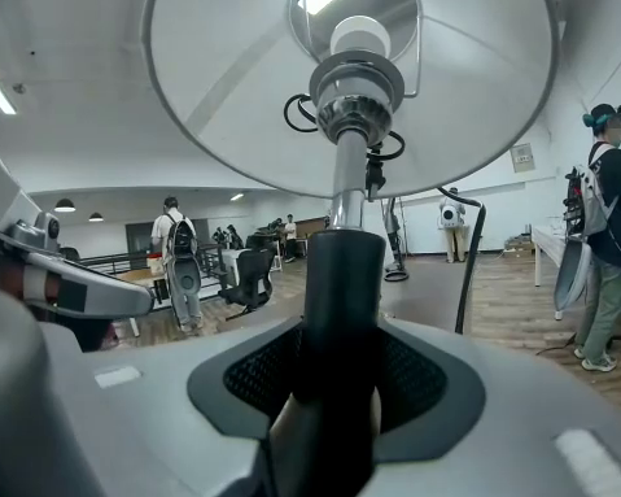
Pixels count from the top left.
[request] quick q: pixel 486,253 under 200 centimetres from the cam? Write 1 for yes and 0 for no.
[reply] 0
[request] quick q: pixel 252,282 under 100 centimetres from the cam? Write 1 for yes and 0 for no.
[reply] 0
[request] quick q: pixel 227,253 under 210 centimetres from the cam? Write 1 for yes and 0 for no.
[reply] 0
[request] quick q: pixel 196,104 under 30 centimetres from the cam? Write 1 for yes and 0 for no.
[reply] 1
[request] quick q: pixel 504,204 under 110 centimetres from the cam? Write 1 for yes and 0 for no.
[reply] 0
[request] quick q: pixel 464,190 under 130 centimetres from the cam? Write 1 for yes and 0 for no.
[reply] 0
